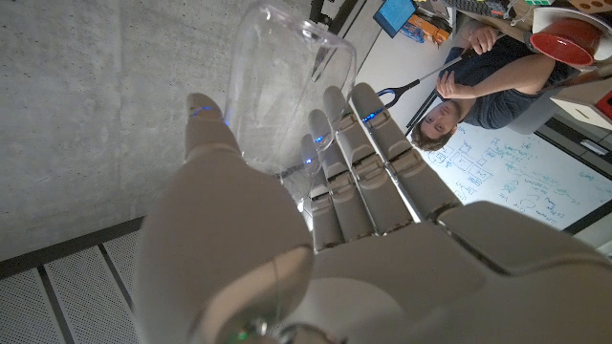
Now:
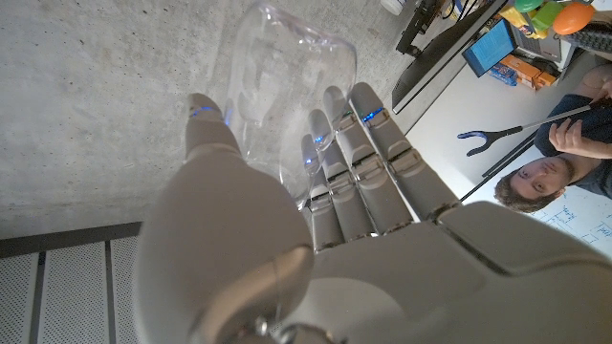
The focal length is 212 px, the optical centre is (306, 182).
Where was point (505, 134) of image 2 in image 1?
[408, 88]
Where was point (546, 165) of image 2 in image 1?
[442, 109]
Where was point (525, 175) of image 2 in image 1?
[430, 120]
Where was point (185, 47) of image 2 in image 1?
[79, 36]
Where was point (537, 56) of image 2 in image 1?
[434, 15]
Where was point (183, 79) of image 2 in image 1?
[86, 74]
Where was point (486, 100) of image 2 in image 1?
[403, 58]
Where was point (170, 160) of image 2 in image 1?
[95, 164]
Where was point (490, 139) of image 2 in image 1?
[397, 93]
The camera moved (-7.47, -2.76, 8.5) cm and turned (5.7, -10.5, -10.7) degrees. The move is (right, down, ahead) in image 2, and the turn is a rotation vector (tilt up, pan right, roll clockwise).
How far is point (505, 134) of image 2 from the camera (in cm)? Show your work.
Same point in image 1: (408, 88)
Lens distortion: small, but non-square pixels can throw off triangulation
Depth by eye ~ 85.9 cm
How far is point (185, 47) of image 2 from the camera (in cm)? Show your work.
Same point in image 1: (79, 36)
Lens distortion: small, but non-square pixels can throw off triangulation
Depth by eye ~ 74.9 cm
